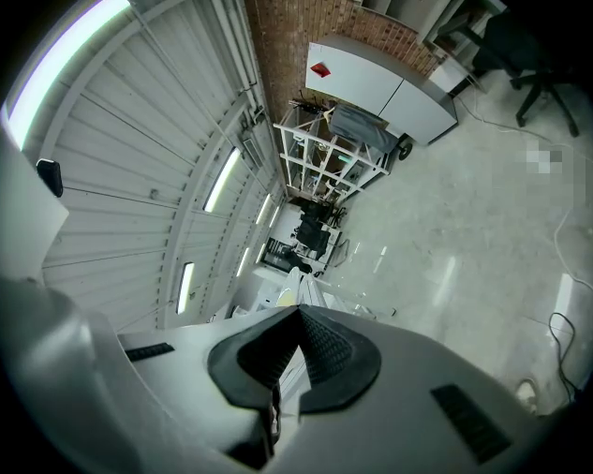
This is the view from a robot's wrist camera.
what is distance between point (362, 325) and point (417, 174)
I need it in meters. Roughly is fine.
1.78 m
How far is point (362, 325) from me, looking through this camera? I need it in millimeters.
70 mm
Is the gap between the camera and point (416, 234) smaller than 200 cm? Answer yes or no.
yes
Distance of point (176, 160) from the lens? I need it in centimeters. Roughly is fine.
155 cm
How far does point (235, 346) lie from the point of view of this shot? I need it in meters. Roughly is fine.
0.05 m
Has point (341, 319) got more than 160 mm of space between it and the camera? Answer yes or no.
no
